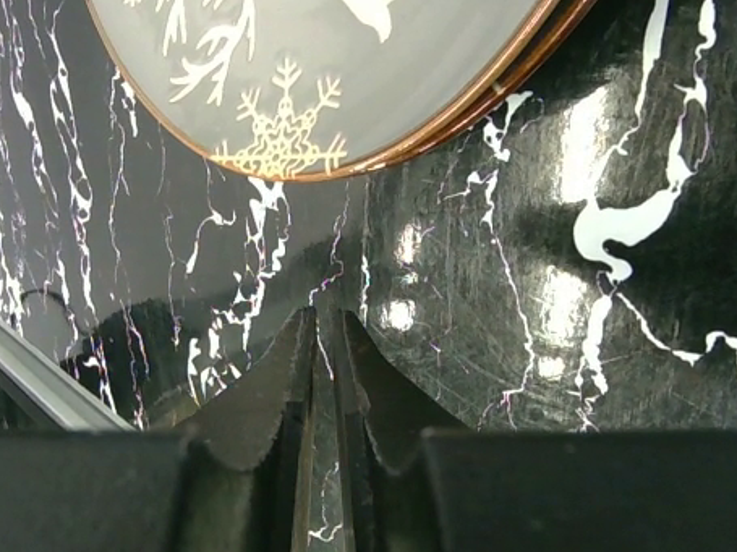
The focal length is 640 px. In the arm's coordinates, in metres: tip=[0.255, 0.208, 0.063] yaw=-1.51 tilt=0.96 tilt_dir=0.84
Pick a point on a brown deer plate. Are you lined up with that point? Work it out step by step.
Brown deer plate: at (315, 7)
Spot straight below the gripper: (452, 273)
Gap right in the picture ≈ -0.029 m
Gap up in the picture ≈ 0.074 m
Picture right, in the arm's axes = (cos(yaw), sin(yaw)) = (cos(-1.51), sin(-1.51)) = (0.061, -0.998)
Picture up, in the arm's axes = (-sin(yaw), cos(yaw)) = (0.998, 0.061)
Move = gap right × picture right + gap up × picture up = -0.029 × (0.061, -0.998) + 0.074 × (0.998, 0.061) = (0.072, 0.033) m
Goal = tip + move = (0.255, 0.208) + (0.072, 0.033) = (0.327, 0.241) m
Distance to move = √(0.072² + 0.033²) = 0.079 m
Lined up (within 0.02 m)? 0.079 ≥ 0.02, so no
